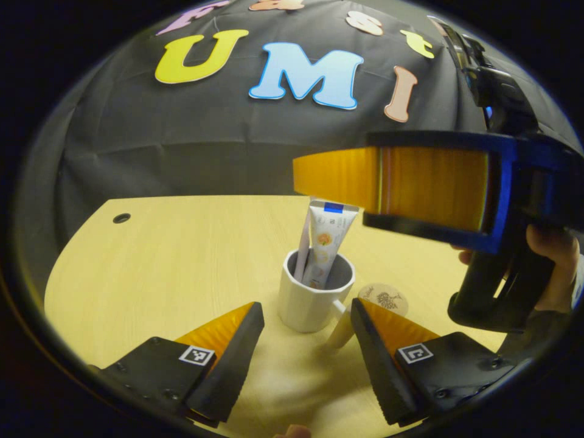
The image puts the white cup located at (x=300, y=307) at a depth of 205 millimetres.
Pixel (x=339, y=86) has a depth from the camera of 567 millimetres.
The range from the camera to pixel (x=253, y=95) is 541 millimetres.
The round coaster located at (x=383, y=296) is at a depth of 311 millimetres.
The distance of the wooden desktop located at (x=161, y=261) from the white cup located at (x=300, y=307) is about 286 millimetres.
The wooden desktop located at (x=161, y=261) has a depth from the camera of 310 millimetres.
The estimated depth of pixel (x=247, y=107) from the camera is 559 millimetres.
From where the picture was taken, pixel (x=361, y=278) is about 354 millimetres away.
